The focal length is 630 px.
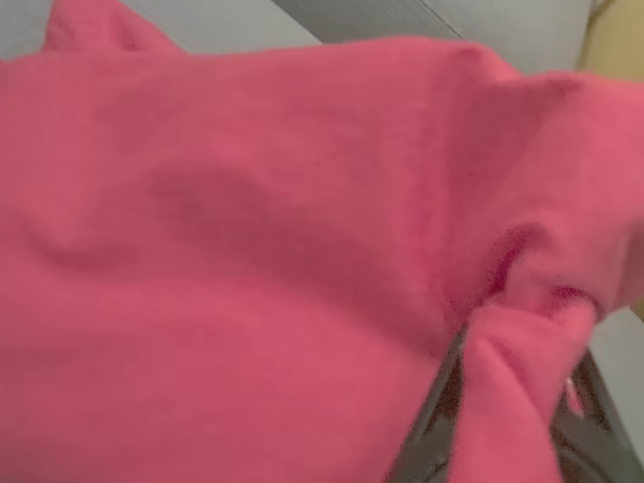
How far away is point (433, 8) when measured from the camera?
0.478m

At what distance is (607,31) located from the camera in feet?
2.148

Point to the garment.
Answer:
(136, 263)

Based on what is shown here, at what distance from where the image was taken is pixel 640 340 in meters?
0.383

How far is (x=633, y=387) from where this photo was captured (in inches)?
13.00

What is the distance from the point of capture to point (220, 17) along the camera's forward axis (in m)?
0.332
